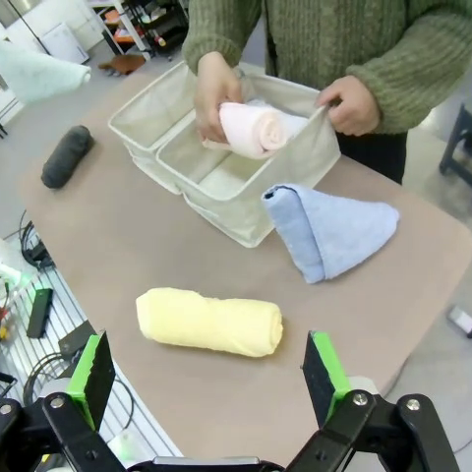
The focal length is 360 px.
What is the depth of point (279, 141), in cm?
53.1
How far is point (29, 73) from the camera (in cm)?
61.7
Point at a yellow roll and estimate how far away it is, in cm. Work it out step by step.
Location: (208, 322)
Edges: (205, 348), (212, 298)
Size in the image = √((212 - 205)² + (348 - 298)²) = 50 px
Physical size ≈ 7.9 cm
Distance from the camera = focal length × physical size / size in the image = 360 × 7.9 / 50 = 56.9 cm
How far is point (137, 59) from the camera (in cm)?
312.9
